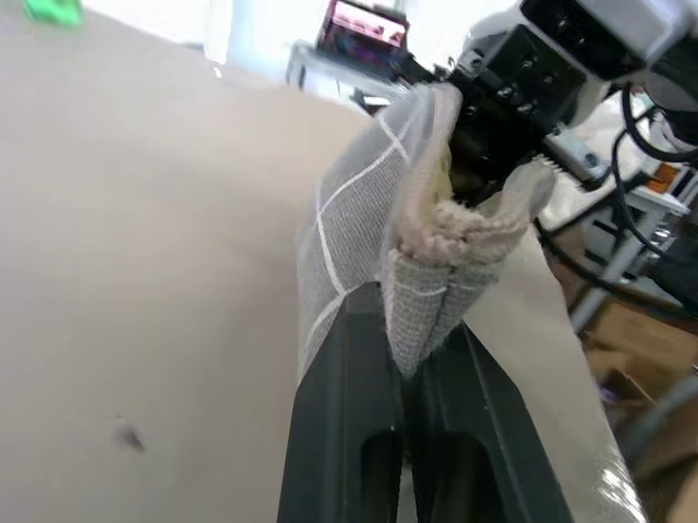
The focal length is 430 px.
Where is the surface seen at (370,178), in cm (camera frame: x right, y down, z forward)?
(0.6, -2.5, 12.8)

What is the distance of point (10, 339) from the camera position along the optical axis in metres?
0.141

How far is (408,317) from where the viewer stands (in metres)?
0.063

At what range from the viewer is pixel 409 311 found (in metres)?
0.063

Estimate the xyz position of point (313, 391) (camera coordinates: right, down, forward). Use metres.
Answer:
(-0.005, 0.019, 0.063)

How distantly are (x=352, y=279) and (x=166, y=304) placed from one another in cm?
10.2

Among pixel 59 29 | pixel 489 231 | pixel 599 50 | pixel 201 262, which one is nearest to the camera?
pixel 489 231

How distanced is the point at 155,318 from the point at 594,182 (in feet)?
0.570

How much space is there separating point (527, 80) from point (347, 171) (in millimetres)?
80

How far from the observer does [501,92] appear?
0.520ft

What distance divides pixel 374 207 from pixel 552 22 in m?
0.106

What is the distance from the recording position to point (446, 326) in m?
0.065

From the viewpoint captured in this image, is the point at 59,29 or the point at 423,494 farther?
the point at 59,29

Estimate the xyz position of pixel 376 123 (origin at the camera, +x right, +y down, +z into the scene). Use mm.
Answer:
(9, -46, 142)

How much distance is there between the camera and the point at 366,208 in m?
0.121

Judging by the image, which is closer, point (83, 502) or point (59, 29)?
point (83, 502)

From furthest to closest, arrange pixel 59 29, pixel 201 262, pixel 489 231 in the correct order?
pixel 59 29 → pixel 201 262 → pixel 489 231

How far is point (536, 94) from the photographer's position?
158mm

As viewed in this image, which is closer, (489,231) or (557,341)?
(489,231)

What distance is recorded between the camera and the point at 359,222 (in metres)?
0.120

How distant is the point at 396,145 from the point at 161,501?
4.70 inches

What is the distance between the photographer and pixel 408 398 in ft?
0.211
